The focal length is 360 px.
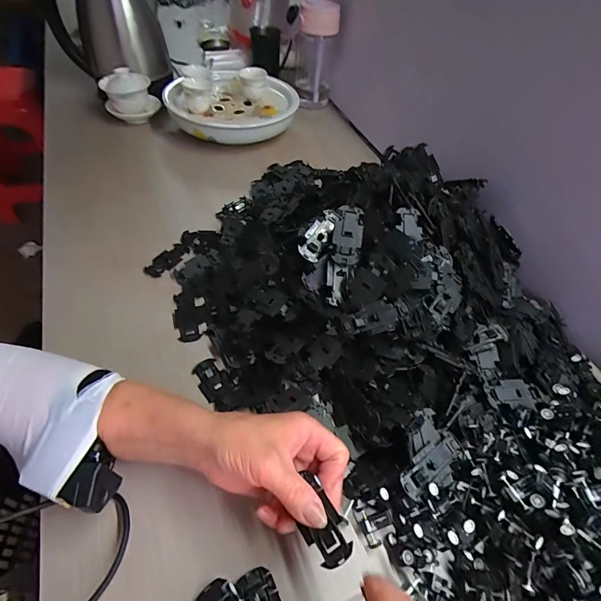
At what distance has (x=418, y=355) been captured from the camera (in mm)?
355

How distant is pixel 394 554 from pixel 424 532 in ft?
0.099

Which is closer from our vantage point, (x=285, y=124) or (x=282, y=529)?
(x=282, y=529)

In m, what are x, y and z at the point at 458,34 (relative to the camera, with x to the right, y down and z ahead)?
(0.354, -0.597, 0.817)

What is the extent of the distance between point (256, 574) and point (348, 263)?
27.6 cm

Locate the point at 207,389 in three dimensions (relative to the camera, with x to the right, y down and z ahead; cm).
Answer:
(-9.7, 9.2, 37.9)

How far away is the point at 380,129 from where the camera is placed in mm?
1005

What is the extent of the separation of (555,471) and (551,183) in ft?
2.841

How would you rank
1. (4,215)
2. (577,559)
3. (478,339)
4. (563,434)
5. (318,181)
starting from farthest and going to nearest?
(4,215) → (318,181) → (478,339) → (563,434) → (577,559)

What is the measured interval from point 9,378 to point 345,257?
1.032ft

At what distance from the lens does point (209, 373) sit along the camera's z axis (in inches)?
15.24

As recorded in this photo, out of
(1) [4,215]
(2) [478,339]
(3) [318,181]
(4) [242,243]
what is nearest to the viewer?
(2) [478,339]

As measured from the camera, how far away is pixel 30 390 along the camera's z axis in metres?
0.303

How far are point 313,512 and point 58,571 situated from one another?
201 mm

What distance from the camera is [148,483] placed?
12.30 inches

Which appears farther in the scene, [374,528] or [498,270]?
[498,270]

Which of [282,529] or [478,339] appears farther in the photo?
[478,339]

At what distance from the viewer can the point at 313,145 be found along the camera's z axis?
28.84 inches

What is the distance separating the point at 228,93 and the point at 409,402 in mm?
684

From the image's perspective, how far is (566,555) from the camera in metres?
0.258

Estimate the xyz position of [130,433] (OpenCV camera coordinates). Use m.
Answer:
(-0.135, 0.106, 0.289)

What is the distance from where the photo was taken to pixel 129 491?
0.306m

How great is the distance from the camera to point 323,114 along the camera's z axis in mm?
730
